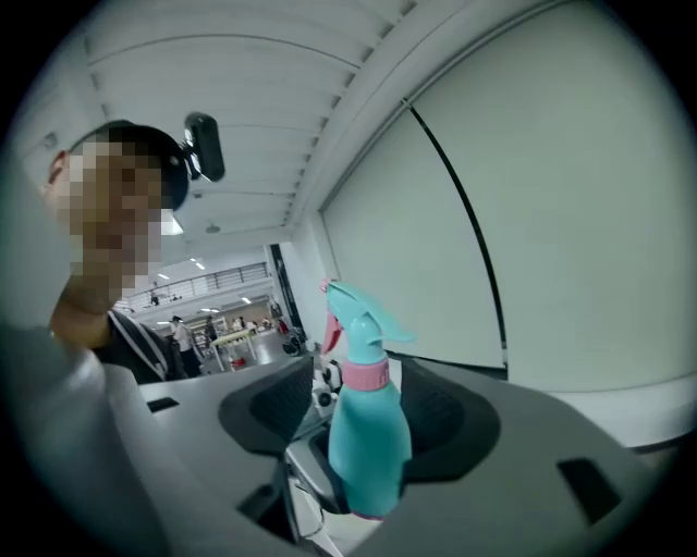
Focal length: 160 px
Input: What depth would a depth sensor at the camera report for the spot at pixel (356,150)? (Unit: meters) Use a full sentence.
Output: By my estimate, the spot at pixel (356,150) is 1.40 m from the camera.
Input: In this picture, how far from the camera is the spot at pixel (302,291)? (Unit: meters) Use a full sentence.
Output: From the lens, the spot at pixel (302,291) is about 3.38 m away.
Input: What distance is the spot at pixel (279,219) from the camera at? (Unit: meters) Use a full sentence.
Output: By my estimate, the spot at pixel (279,219) is 2.78 m from the camera.
